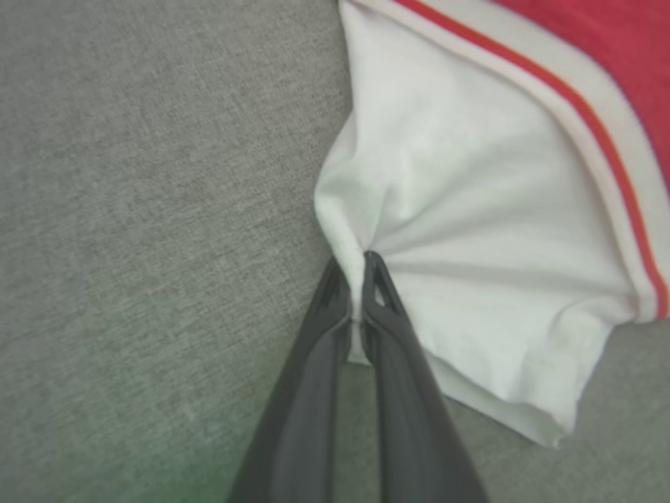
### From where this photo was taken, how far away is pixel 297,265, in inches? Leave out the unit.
3.8

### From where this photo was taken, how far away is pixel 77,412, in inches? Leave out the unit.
3.3

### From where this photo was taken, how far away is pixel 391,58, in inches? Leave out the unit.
4.5

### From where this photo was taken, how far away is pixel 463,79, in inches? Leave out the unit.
4.6

